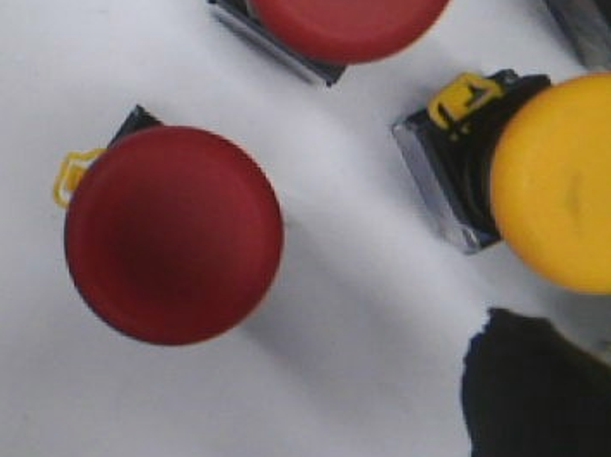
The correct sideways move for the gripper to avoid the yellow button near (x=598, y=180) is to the left.
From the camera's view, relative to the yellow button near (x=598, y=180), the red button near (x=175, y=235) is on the left.
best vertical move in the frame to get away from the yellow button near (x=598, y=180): down
